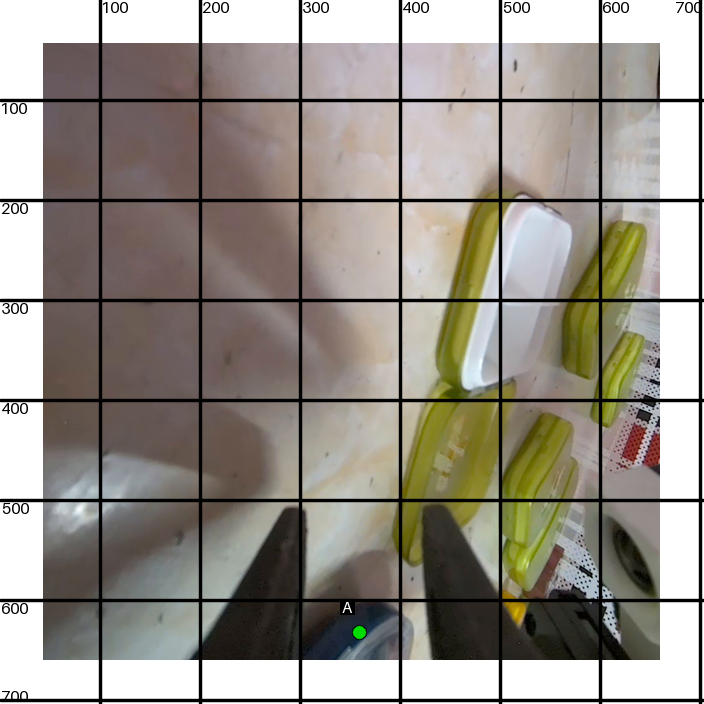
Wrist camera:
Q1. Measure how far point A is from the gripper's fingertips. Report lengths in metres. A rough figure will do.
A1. 0.07 metres

